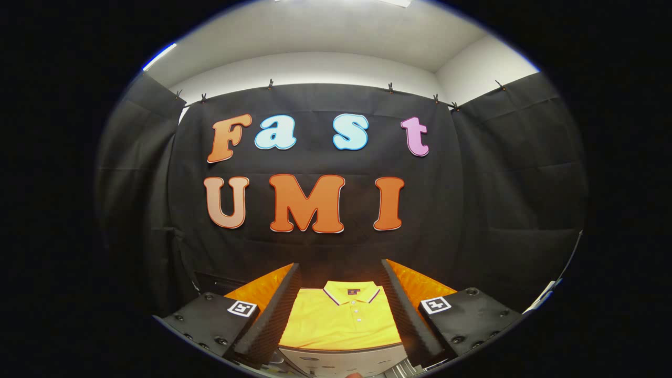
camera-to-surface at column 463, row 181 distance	37.1 inches
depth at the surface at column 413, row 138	36.1 inches
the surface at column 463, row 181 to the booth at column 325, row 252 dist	40.8 inches
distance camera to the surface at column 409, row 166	35.6 inches
